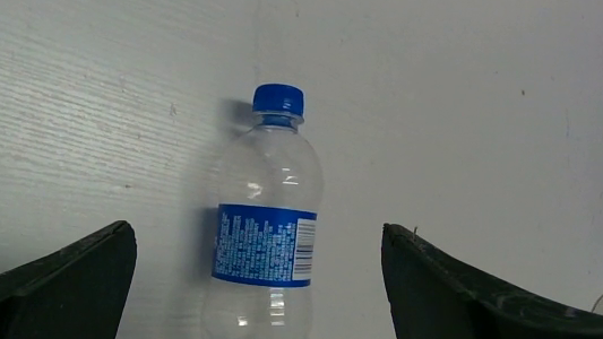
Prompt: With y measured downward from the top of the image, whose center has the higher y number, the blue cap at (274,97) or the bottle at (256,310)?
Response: The bottle

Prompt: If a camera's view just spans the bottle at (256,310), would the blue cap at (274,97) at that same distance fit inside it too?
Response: Yes

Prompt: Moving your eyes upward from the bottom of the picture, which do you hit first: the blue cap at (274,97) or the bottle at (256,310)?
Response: The bottle

